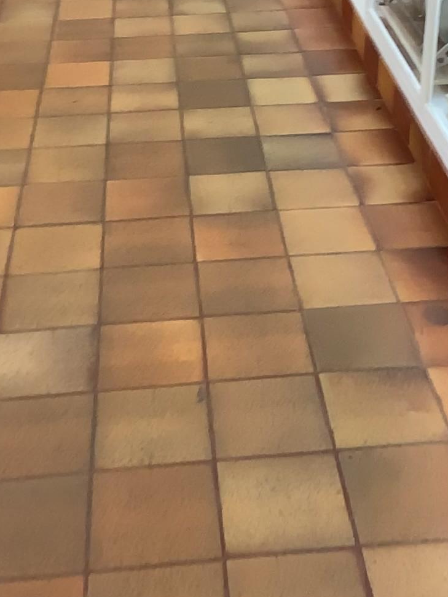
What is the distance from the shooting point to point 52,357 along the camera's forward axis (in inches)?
92.9

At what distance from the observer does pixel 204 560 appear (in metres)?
1.87

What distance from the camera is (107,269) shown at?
2.64 m

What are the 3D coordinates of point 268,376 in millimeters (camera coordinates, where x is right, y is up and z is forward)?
(104, -177, 2280)

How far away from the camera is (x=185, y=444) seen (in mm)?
2114

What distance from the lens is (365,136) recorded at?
3266 millimetres

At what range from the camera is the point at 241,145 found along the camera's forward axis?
322cm

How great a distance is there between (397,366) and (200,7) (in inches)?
100

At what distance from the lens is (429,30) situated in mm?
3126

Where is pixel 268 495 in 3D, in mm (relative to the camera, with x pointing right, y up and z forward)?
(90, -390, 1987)

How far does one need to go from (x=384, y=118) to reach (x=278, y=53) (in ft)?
2.24

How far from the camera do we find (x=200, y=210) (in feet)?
9.47

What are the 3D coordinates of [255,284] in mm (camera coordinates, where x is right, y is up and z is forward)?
(82, 39, 2576)

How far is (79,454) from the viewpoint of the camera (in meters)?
2.10
